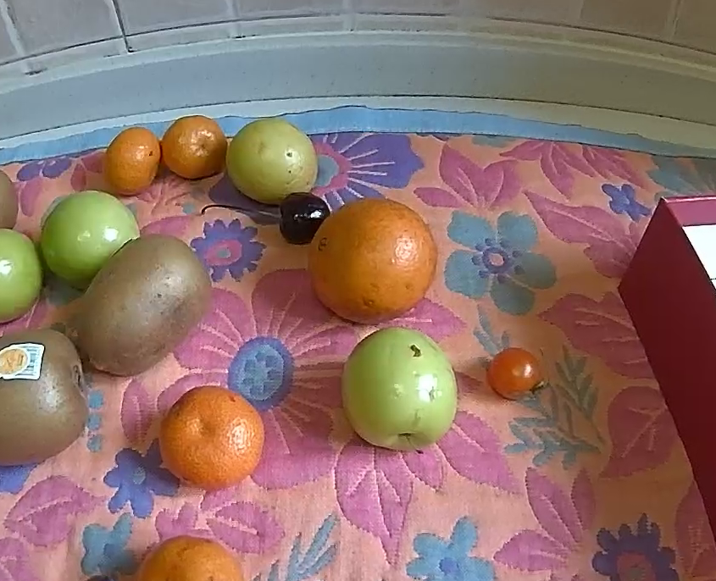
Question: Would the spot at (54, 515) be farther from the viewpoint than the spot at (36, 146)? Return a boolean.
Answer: false

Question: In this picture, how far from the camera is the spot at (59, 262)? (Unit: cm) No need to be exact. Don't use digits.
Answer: twenty-nine centimetres

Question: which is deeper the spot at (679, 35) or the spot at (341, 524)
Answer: the spot at (679, 35)

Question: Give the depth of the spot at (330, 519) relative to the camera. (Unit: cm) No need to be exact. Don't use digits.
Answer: twenty-three centimetres

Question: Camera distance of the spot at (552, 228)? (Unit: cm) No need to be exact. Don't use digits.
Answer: thirty-three centimetres

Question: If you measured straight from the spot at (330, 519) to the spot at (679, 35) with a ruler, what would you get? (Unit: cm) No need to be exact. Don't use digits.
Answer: forty centimetres

